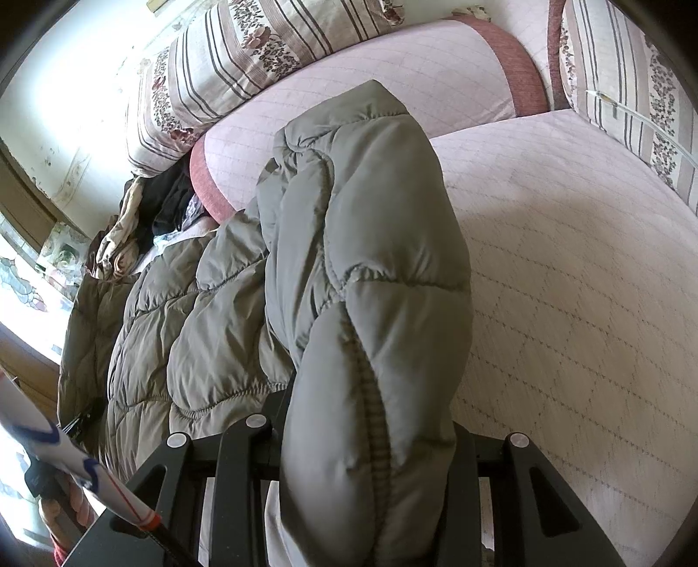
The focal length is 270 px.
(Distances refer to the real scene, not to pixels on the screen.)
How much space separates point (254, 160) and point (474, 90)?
0.44 metres

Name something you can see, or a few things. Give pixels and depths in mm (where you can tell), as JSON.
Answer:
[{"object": "jacket", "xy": [374, 261], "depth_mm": 82}, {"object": "bed", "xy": [588, 284]}]

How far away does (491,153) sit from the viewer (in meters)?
0.30

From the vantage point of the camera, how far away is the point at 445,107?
0.36 m

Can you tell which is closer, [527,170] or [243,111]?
[527,170]

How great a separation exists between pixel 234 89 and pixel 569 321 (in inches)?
25.55

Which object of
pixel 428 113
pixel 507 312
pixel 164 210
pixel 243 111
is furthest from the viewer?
pixel 164 210

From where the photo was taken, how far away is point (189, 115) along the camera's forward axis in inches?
16.30

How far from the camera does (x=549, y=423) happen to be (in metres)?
0.13

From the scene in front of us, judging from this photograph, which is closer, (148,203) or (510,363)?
(510,363)

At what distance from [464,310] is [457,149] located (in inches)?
14.99

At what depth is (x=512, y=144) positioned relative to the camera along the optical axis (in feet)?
0.97

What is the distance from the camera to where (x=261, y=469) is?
6.5 cm

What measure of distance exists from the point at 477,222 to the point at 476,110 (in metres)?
0.30

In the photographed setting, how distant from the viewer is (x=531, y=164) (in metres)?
0.26

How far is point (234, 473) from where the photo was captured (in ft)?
0.18

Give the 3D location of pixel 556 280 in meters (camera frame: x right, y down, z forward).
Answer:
(0.181, -0.017, 0.177)

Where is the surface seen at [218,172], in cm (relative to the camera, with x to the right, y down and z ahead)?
(-27.1, -27.4, 48.6)
